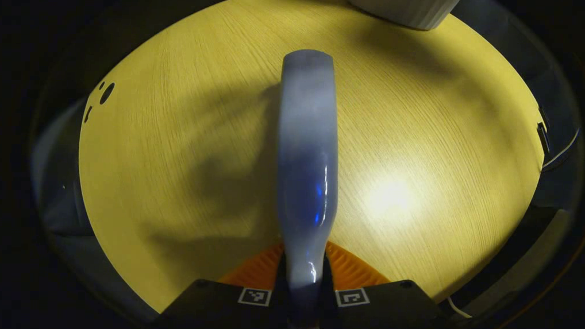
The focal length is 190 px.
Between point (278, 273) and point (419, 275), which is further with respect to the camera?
point (419, 275)

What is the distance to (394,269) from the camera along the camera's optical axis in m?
0.134

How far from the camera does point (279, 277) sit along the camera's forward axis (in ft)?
0.263

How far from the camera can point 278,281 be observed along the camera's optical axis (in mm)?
77

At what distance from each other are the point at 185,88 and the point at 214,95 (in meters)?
0.048

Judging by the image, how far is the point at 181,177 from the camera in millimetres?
161

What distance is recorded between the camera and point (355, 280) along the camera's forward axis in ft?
0.230

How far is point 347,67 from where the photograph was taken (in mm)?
153

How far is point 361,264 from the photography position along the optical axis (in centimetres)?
8.5

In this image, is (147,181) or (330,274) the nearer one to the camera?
(330,274)

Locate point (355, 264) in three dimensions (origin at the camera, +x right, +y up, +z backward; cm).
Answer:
(3.5, -6.5, -8.6)

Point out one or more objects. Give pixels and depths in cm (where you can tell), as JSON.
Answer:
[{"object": "wooden desktop", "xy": [179, 140], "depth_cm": 16.4}, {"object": "broom", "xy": [306, 158]}]

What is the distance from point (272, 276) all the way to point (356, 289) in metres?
0.045

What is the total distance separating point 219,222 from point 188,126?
0.112m

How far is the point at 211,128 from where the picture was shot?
0.161 m

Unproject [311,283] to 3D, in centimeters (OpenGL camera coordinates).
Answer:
(0.8, -6.9, -7.6)

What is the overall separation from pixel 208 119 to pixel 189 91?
54 millimetres
